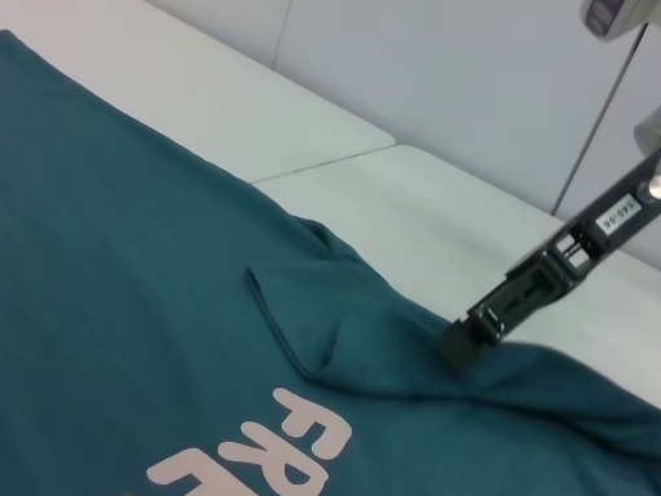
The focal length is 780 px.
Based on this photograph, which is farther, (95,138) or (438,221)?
(438,221)

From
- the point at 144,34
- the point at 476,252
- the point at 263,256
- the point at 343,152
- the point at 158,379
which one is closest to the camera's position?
the point at 158,379

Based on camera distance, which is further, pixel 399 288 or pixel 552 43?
pixel 552 43

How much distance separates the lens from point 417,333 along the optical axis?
0.49 metres

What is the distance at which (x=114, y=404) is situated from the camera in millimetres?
360

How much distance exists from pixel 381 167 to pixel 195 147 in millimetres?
197

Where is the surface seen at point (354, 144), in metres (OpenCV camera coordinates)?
(0.025, -0.106, 0.803)

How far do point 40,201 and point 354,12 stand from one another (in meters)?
0.49

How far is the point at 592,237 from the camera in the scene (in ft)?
1.36

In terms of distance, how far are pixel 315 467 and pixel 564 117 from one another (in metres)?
0.54

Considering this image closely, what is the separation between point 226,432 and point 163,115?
15.87 inches

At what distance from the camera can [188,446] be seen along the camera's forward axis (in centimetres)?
35.1

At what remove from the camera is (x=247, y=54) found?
3.171 feet

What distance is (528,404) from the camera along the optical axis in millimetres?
459

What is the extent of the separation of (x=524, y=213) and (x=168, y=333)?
18.31 inches

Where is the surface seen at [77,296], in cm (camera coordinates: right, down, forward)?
(-13.7, 2.6, 42.3)

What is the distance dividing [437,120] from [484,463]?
1.699 feet

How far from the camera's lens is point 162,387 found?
1.248 ft

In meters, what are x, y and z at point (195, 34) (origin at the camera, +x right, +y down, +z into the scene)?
(-0.165, -0.263, 0.969)

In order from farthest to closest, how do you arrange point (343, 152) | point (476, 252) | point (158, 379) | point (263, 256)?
point (343, 152) > point (476, 252) > point (263, 256) > point (158, 379)

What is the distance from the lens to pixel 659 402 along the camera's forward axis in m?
0.53

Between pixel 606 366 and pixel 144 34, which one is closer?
pixel 606 366

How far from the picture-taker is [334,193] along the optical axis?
67.1 centimetres
